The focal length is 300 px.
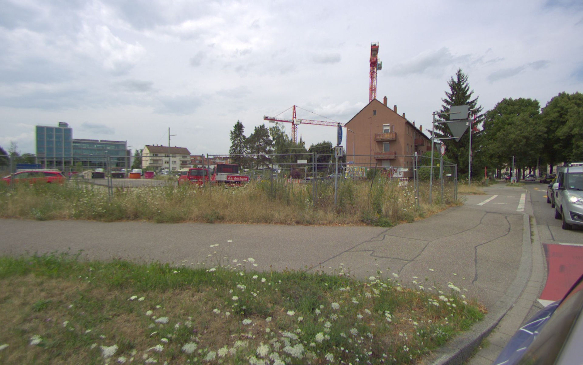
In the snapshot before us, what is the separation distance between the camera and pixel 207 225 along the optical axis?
26.3 feet

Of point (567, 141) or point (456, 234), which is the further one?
point (567, 141)

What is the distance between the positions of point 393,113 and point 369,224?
42.4 metres

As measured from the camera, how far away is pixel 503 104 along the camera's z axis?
216 feet

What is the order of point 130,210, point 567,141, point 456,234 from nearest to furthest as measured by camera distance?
1. point 456,234
2. point 130,210
3. point 567,141

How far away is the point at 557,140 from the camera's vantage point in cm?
5997

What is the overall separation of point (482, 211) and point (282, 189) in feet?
24.4

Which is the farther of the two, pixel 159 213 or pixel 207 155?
pixel 207 155

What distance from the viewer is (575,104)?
185 ft

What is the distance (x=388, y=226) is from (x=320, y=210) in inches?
74.5

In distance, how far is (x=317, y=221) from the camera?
8345 mm

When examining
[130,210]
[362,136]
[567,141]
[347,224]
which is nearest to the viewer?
[347,224]

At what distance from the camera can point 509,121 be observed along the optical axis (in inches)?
2456

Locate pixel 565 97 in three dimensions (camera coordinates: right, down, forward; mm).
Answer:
(53734, -15050, 58196)

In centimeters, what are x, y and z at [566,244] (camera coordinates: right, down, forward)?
(606, 136, 655)

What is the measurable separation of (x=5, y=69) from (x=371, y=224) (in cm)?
774

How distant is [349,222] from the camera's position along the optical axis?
8358mm

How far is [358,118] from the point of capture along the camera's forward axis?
162 ft

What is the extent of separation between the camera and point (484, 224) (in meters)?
8.49

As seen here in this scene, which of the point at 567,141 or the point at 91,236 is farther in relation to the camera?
the point at 567,141

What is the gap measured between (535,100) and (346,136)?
47432mm

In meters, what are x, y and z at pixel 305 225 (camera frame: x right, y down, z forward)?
(0.46, 1.18, 7.91)

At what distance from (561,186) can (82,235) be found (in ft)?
43.7
